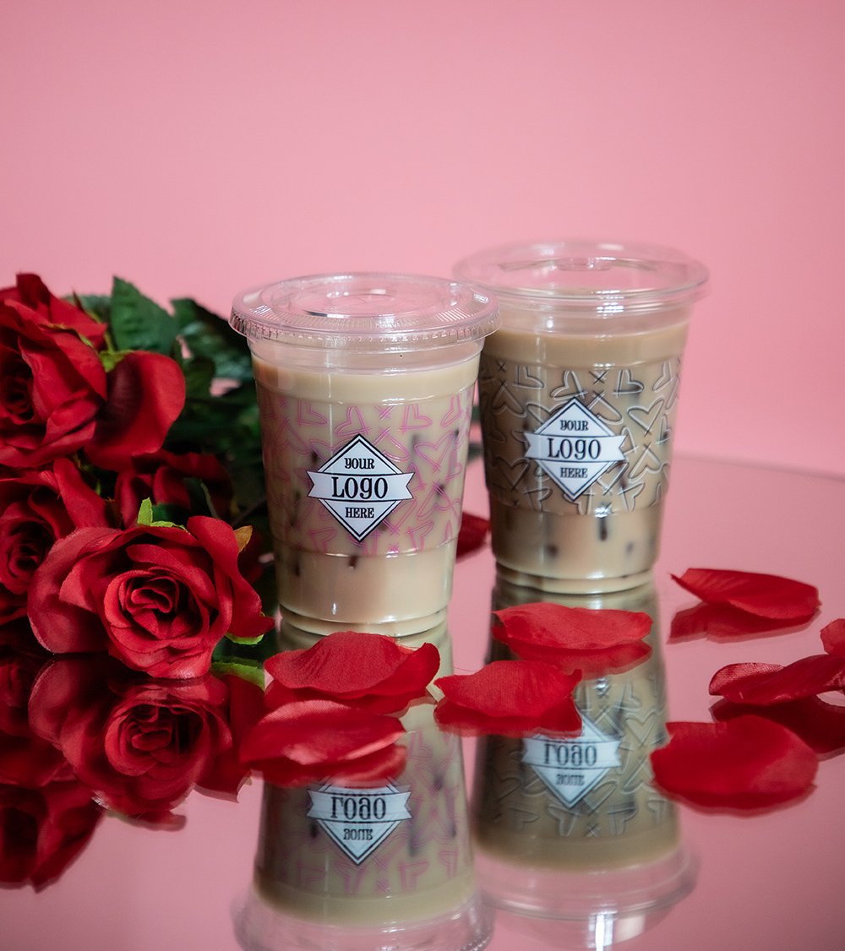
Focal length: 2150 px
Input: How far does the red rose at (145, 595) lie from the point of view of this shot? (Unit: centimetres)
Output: 74.8 centimetres
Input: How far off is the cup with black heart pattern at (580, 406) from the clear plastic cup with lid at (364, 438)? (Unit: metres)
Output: 0.099 metres
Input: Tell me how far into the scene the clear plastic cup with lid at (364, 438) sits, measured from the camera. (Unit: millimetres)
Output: 769 millimetres
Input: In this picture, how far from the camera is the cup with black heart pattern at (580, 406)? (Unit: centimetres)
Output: 82.4 centimetres
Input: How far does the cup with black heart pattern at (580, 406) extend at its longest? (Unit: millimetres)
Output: 136 millimetres
